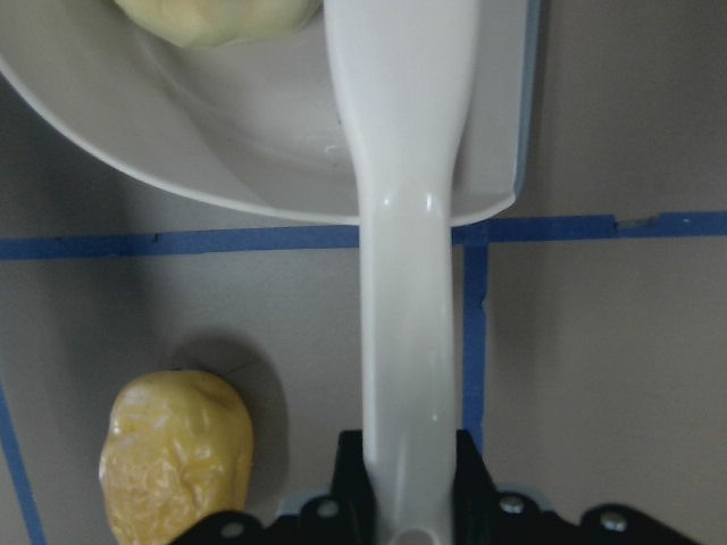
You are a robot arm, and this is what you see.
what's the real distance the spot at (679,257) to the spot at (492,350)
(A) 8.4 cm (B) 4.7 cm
(A)

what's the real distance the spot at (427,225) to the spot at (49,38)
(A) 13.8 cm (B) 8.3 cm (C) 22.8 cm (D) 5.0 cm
(A)

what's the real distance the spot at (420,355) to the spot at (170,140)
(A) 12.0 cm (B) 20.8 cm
(A)

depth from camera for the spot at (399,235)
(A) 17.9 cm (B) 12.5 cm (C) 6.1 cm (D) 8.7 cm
(B)

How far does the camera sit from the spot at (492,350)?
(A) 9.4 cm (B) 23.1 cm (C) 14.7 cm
(B)

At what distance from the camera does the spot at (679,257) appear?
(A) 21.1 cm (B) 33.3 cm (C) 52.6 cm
(A)

